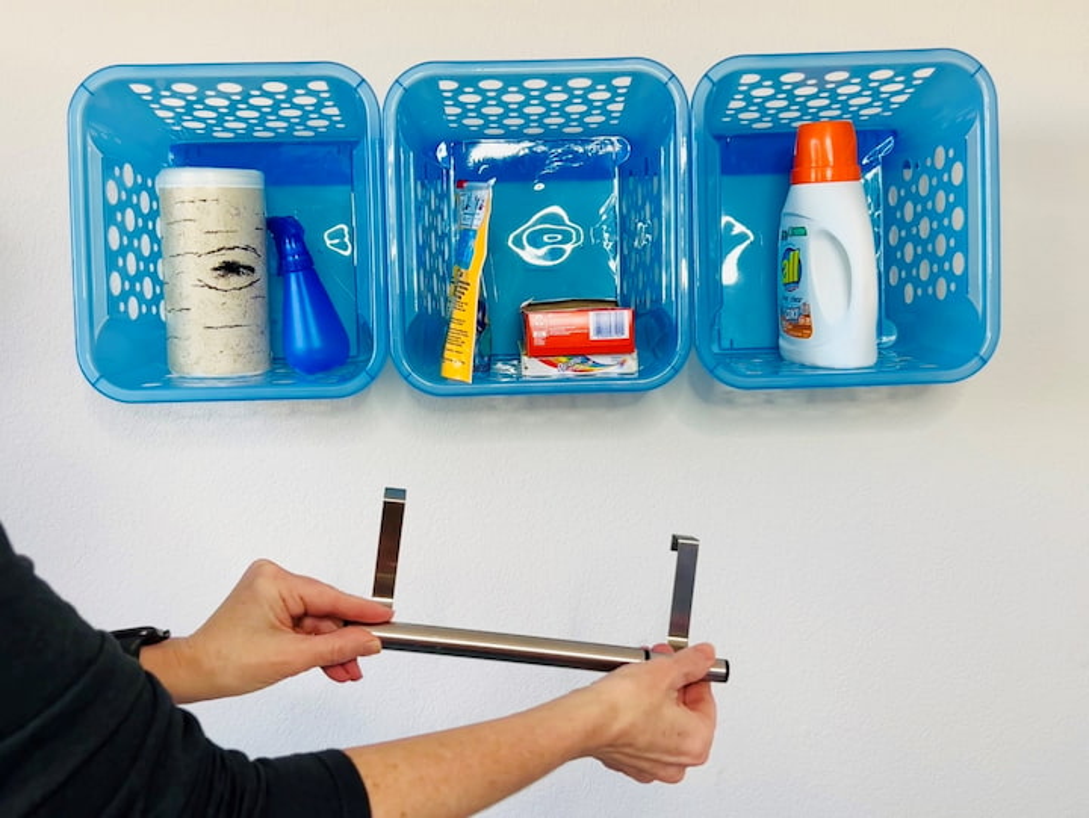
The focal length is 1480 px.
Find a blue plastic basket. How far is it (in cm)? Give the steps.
Pixel: (223, 132)
Opposite edges: (77, 340), (365, 83)
Size in pixels = √((365 - 77)² + (340 - 83)²) = 386 px
Real size ≈ 35.5 cm
Depth = focal length · real size / size in pixels = 1480 · 35.5 / 386 = 136.1 cm
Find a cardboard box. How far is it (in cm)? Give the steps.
Pixel: (578, 366)
Opposite edges: (522, 368), (637, 363)
Size in pixels = √((637 - 522)² + (368 - 363)²) = 115 px
Real size ≈ 10.4 cm
Depth = focal length · real size / size in pixels = 1480 · 10.4 / 115 = 133.8 cm
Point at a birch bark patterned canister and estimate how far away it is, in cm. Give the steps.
Pixel: (214, 271)
Opposite edges: (207, 168), (220, 375)
Size in pixels = √((220 - 207)² + (375 - 168)²) = 207 px
Real size ≈ 18.6 cm
Depth = focal length · real size / size in pixels = 1480 · 18.6 / 207 = 133.0 cm
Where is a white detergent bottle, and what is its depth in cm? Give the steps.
Pixel: (828, 254)
Opposite edges: (825, 124), (831, 366)
Size in pixels = √((831 - 825)² + (366 - 124)²) = 242 px
Real size ≈ 21.8 cm
Depth = focal length · real size / size in pixels = 1480 · 21.8 / 242 = 133.3 cm
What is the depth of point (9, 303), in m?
1.44
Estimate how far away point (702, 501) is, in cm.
146.5
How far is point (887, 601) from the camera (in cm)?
148.4
